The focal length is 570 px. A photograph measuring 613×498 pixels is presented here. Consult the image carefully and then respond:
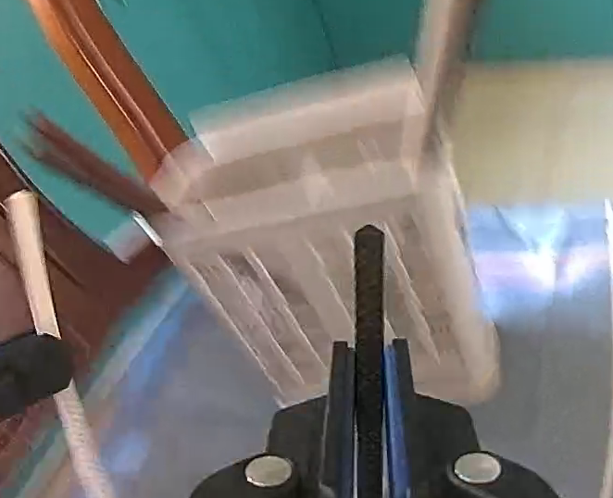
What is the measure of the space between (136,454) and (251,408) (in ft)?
0.283

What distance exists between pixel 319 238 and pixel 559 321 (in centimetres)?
15.9

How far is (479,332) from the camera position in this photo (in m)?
0.280

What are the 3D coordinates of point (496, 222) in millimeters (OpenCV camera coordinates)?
(136, -18, 389)

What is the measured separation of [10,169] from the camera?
31.0 centimetres

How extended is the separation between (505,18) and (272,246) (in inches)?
52.46

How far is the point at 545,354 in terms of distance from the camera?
295 mm

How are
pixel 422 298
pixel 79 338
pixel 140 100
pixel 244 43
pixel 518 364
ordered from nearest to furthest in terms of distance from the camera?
pixel 422 298, pixel 518 364, pixel 79 338, pixel 140 100, pixel 244 43

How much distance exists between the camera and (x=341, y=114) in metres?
0.283

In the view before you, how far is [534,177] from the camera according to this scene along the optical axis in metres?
1.100

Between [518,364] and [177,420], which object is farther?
[177,420]

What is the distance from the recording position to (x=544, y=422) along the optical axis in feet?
0.872

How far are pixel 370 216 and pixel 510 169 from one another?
1.008 m

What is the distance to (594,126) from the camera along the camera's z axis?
3.778 feet

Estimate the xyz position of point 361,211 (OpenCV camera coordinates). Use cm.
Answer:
(2.3, -1.6, 23.5)

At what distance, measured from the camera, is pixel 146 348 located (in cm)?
39.7

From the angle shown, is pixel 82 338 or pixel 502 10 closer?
pixel 82 338
